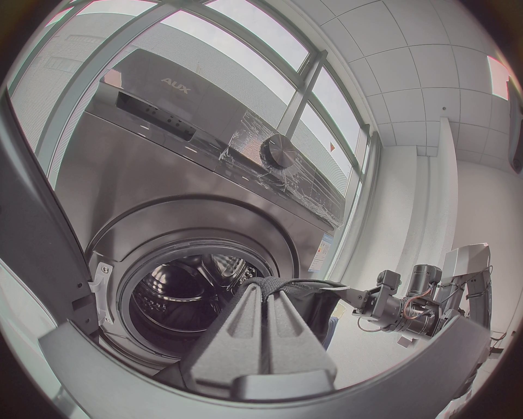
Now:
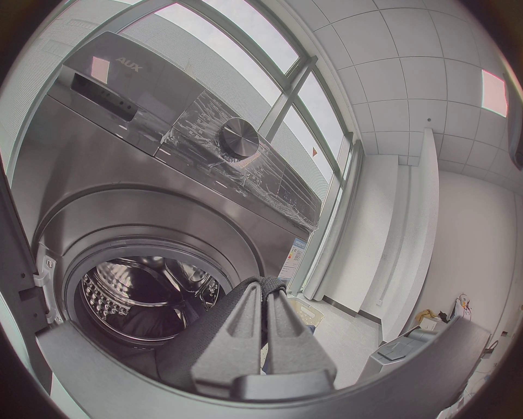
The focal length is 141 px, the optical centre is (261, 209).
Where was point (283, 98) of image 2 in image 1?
[298, 95]
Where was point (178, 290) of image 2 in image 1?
[212, 285]
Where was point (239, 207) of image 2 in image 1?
[280, 209]
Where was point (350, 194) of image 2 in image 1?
[369, 188]
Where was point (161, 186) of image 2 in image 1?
[220, 195]
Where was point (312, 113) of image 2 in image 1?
[328, 108]
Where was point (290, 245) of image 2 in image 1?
[319, 240]
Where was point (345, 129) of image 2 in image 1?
[361, 122]
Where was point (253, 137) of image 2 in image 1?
[291, 150]
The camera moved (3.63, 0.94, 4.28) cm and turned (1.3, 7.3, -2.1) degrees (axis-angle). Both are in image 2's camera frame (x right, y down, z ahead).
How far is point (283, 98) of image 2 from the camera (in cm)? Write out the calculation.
Match in image 1: (298, 95)
Lens distortion: too large to triangulate
Depth by eye ~ 108.5 cm
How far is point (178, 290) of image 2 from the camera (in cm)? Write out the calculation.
Match in image 1: (212, 285)
Lens distortion: too large to triangulate
Depth by eye ~ 45.0 cm
